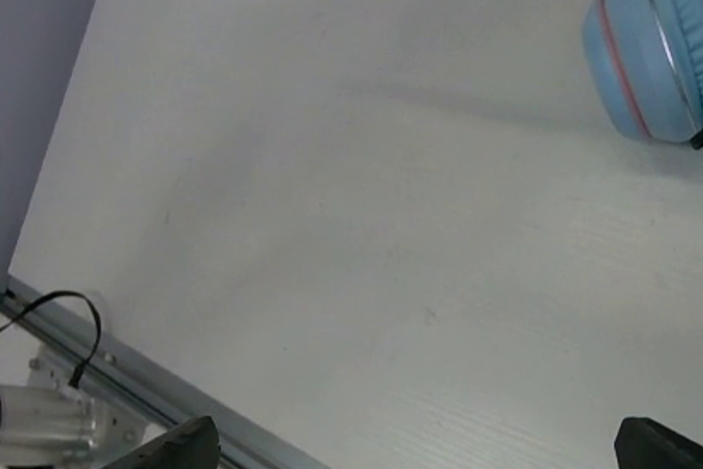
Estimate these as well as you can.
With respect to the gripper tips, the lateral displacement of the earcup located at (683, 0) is 0.111 metres right.
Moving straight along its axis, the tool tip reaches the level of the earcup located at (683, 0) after 0.202 metres.
